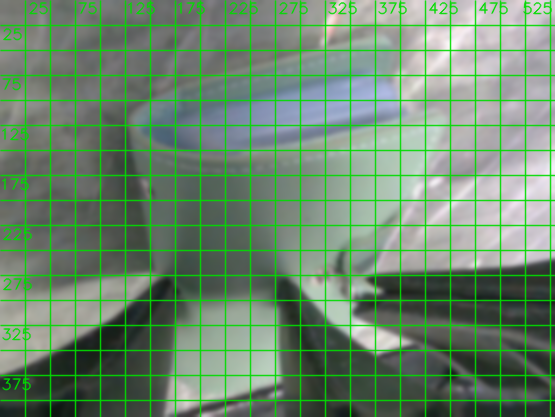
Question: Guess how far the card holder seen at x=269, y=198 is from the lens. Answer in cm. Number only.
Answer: 11.6

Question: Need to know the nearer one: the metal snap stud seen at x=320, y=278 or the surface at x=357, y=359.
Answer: surface at x=357, y=359

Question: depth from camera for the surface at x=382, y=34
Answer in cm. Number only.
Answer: 13.7

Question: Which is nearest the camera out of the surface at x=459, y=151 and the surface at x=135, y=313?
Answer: surface at x=135, y=313

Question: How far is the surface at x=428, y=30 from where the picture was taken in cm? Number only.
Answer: 14.6

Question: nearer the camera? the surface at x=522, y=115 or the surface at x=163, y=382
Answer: surface at x=163, y=382

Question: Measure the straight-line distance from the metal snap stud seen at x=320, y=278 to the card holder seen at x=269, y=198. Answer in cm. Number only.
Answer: 4.0

